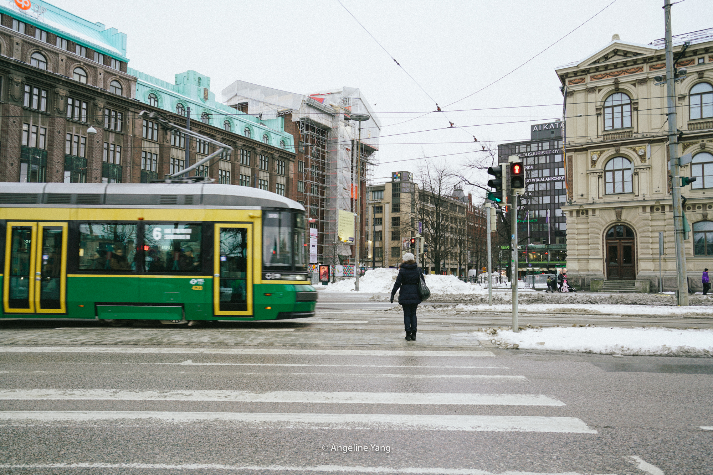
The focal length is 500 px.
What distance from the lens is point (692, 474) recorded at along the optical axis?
3.40m

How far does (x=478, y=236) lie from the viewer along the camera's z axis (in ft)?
205

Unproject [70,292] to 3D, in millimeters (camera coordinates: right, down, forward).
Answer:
(-6415, 1229, 11172)

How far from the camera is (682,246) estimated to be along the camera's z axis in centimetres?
1930

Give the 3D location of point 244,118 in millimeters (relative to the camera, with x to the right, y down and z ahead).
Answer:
(-13794, -14581, 61031)

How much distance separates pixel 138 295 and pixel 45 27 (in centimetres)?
3632

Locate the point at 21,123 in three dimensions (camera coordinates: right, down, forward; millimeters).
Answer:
(-24561, -8362, 36531)

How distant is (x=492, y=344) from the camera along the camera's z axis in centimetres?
911

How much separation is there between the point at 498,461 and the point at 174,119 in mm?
47818

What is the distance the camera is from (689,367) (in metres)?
7.18

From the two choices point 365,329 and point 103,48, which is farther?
point 103,48

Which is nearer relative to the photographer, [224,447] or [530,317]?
[224,447]

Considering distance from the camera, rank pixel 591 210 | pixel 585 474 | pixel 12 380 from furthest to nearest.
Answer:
pixel 591 210
pixel 12 380
pixel 585 474

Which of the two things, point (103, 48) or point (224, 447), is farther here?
point (103, 48)

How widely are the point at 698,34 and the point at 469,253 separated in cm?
4176

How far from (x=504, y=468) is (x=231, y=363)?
465cm

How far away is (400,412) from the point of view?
4840mm

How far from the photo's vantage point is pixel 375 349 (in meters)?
8.51

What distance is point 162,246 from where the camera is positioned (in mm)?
11312

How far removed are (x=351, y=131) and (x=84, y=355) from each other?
73.0 meters

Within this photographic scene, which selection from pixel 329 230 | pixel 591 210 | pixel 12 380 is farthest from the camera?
pixel 329 230

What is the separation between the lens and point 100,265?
11250 mm

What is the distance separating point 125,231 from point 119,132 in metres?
37.4
